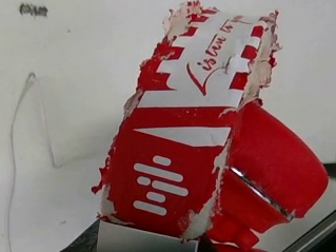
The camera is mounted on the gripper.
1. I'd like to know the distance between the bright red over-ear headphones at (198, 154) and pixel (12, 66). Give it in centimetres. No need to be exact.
~37 cm
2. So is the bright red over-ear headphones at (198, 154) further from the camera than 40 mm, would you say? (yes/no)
yes
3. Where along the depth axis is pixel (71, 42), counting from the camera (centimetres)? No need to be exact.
45 cm, roughly.
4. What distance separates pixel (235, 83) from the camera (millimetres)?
It's about 102 mm away.
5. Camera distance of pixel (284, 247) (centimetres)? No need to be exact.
Somewhere near 54 cm.
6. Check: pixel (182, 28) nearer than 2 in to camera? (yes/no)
no
